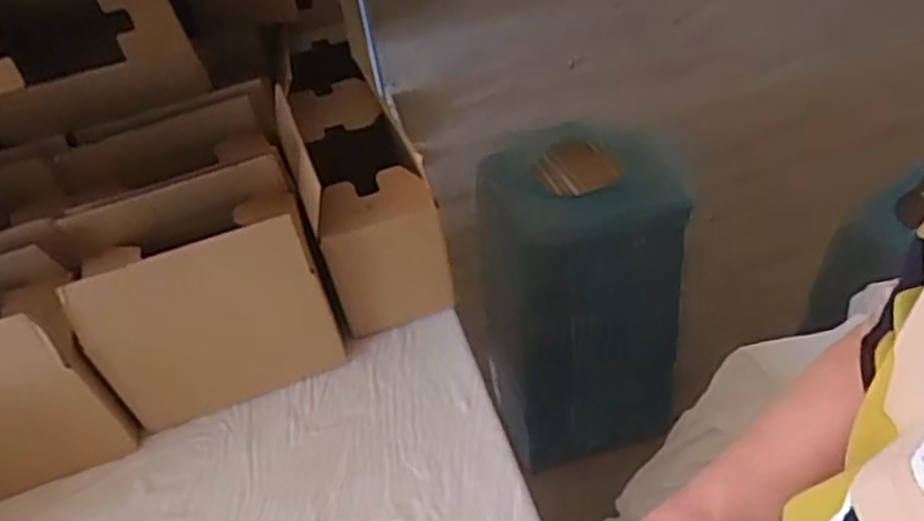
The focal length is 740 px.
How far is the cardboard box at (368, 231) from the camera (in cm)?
91.9
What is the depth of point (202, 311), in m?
0.743
